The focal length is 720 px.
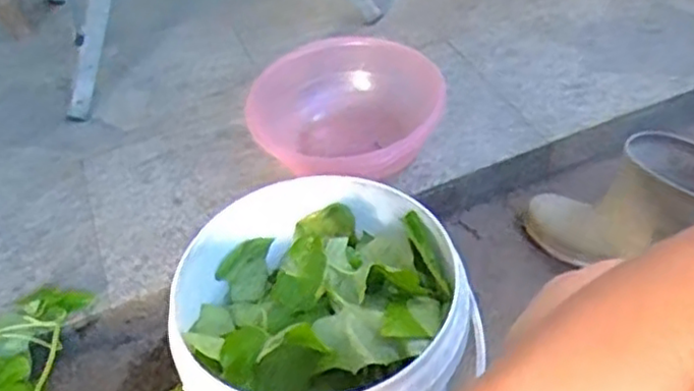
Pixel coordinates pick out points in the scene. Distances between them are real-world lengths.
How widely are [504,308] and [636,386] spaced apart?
2.080ft

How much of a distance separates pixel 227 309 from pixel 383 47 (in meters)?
0.492

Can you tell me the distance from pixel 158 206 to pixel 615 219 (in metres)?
0.586

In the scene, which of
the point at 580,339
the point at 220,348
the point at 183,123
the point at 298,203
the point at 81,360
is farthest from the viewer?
the point at 183,123

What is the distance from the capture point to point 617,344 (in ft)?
0.891

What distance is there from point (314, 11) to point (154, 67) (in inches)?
11.69

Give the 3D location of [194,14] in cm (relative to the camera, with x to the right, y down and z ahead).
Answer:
(-28.3, -33.6, 133.8)

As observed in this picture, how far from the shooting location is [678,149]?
0.771 metres

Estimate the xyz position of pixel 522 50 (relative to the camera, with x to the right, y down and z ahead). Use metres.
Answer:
(0.284, -0.235, 1.166)

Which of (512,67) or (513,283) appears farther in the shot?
(512,67)

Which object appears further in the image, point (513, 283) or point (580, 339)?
point (513, 283)

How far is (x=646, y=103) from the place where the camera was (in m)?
1.046

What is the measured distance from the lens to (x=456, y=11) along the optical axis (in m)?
1.220

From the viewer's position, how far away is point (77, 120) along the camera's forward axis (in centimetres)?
114.2

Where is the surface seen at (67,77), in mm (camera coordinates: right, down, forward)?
(-476, -200, 1227)

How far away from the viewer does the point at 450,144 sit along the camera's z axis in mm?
1003

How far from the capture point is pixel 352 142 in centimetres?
101.6

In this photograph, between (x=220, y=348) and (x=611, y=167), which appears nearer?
(x=220, y=348)

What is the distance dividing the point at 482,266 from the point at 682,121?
0.421 metres

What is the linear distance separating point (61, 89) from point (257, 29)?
34.8 cm

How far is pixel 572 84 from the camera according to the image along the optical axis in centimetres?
106.3

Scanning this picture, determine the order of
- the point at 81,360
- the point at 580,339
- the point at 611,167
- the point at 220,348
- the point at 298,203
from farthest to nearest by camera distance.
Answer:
the point at 611,167 → the point at 81,360 → the point at 298,203 → the point at 220,348 → the point at 580,339

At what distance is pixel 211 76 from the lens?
1.184 metres
